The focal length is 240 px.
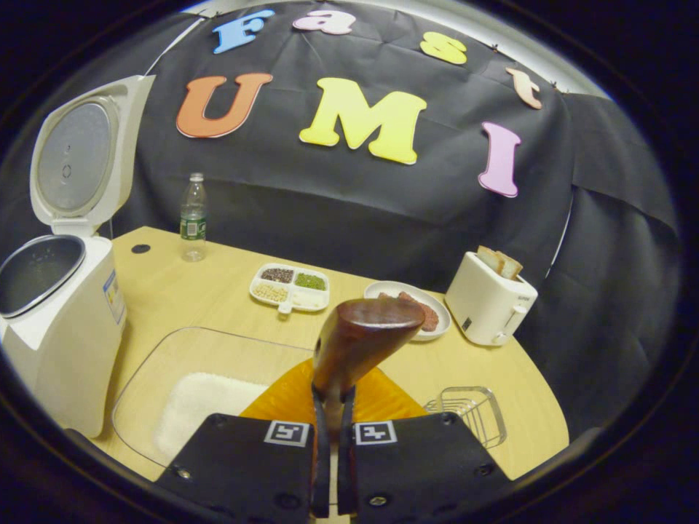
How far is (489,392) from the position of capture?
11.07 inches

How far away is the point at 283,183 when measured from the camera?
629mm

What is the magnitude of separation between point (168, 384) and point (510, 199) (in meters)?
1.039

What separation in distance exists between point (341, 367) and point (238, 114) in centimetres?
79.2

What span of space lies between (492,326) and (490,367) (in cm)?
9.6

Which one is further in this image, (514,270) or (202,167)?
(202,167)

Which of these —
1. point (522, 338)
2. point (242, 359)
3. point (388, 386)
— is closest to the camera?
point (388, 386)

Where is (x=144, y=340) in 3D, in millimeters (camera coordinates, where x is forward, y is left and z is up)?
(219, 293, -128)

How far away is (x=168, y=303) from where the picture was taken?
31.7 cm

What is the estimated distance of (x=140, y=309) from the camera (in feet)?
0.889

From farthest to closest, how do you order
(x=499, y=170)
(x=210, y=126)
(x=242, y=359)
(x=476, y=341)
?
(x=499, y=170) > (x=210, y=126) > (x=476, y=341) > (x=242, y=359)

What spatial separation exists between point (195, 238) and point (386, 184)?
1.784ft

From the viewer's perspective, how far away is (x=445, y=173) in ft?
2.139

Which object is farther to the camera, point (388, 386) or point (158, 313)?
point (158, 313)

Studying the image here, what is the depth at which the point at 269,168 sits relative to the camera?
0.607 metres

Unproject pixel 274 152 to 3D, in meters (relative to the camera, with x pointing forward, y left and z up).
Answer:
(0.593, 0.212, 0.368)

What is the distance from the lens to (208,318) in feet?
1.063

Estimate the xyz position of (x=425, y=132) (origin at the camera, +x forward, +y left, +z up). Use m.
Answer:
(0.609, -0.251, 0.465)

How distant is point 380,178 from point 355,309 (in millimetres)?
654

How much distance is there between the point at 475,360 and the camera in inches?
14.66

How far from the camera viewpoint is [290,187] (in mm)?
635

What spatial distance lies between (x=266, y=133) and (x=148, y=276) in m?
0.548

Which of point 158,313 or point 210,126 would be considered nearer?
point 158,313
